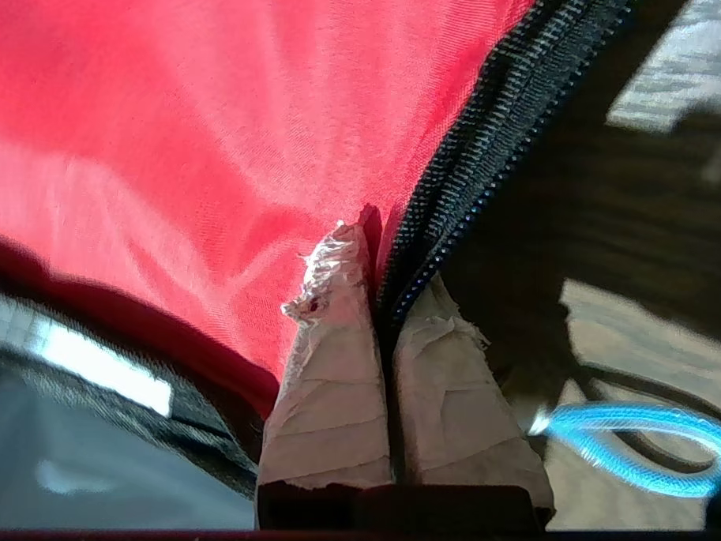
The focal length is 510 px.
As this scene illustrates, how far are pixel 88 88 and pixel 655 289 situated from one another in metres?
0.206

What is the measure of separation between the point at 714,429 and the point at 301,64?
17.3 cm

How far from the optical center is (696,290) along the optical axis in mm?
149

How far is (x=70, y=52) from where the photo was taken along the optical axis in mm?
179

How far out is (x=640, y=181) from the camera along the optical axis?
0.466ft

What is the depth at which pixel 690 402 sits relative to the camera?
0.167 metres

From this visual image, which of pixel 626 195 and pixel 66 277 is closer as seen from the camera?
pixel 626 195

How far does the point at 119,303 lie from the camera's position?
206 mm

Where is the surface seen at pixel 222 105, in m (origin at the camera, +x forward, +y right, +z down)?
(0.170, -0.047, -0.056)

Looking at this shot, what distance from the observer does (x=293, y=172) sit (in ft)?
0.551

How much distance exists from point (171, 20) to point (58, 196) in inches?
3.51

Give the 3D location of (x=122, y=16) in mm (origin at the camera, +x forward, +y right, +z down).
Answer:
(168, -82, -87)

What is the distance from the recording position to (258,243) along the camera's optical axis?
18.2 centimetres

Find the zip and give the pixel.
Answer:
(424, 245)

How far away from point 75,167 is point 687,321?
22.4 centimetres

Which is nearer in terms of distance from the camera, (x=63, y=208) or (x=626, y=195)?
(x=626, y=195)

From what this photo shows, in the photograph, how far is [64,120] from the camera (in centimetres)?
19.2
